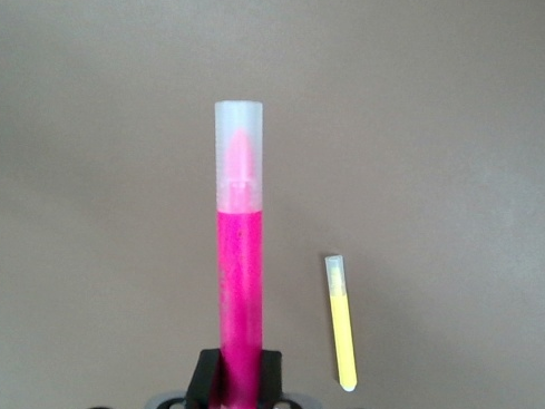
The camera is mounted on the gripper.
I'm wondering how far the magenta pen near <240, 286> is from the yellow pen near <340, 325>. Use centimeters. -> 27.0 centimeters
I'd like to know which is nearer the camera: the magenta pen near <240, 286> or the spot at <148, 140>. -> the magenta pen near <240, 286>
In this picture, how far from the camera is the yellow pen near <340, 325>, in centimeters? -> 38.8 centimeters
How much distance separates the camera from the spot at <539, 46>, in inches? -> 13.9 inches
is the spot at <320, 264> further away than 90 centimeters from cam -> no
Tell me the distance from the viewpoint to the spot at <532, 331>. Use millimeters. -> 395 millimeters
